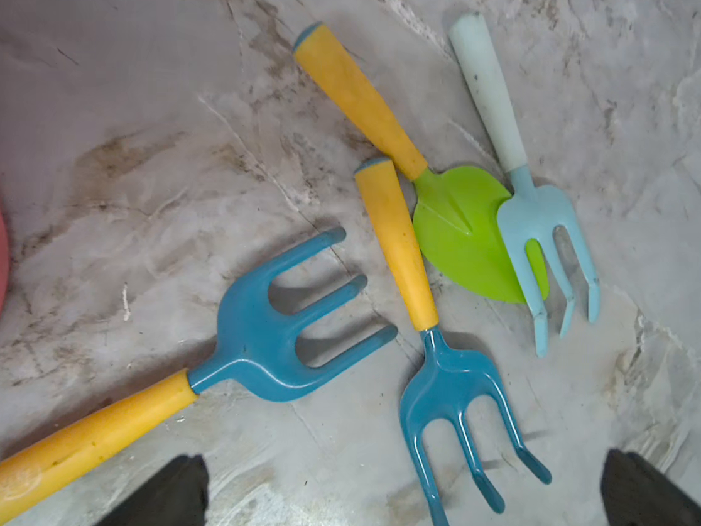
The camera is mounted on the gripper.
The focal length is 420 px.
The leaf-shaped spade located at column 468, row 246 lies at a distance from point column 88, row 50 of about 9.8 inches.
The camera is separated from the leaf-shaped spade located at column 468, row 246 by 10.7 inches.
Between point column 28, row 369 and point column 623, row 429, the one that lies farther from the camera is point column 623, row 429.
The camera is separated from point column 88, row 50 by 10.1 inches.
